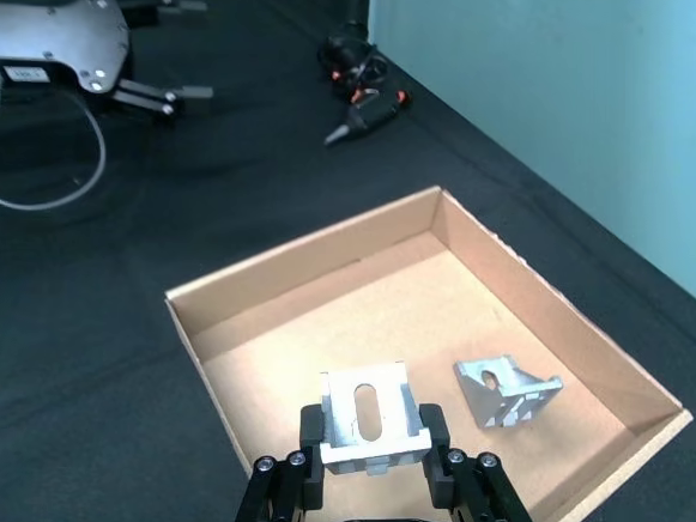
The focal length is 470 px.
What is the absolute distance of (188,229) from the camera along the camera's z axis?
0.347 meters

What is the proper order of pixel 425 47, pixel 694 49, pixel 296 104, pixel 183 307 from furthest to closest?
pixel 425 47 → pixel 694 49 → pixel 296 104 → pixel 183 307

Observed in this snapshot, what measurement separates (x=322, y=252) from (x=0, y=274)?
21.4cm

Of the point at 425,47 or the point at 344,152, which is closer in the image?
the point at 344,152

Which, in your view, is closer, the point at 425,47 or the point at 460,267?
the point at 460,267

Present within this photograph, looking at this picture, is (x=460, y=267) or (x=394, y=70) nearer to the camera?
(x=460, y=267)

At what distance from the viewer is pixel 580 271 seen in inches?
13.99

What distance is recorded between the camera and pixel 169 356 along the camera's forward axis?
10.93 inches

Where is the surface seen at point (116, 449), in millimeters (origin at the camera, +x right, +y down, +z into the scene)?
(-119, 98, 240)

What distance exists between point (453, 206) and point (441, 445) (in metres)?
0.219

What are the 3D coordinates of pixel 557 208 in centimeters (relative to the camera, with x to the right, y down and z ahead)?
(17.6, -4.4, 39.8)

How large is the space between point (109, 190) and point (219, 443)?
0.226 metres

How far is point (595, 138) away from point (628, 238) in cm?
15.1

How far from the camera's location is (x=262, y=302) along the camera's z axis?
30.7cm

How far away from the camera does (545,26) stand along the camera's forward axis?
2.220 feet

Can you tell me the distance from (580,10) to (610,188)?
244 mm

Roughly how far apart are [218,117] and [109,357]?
0.258m

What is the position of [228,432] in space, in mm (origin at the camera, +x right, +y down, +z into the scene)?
(-63, 91, 248)

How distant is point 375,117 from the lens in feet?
1.456

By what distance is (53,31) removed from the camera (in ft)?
0.923

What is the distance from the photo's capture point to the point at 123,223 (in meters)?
0.344

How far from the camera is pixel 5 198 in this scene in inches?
13.72

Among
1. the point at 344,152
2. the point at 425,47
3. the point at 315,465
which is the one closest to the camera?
the point at 315,465
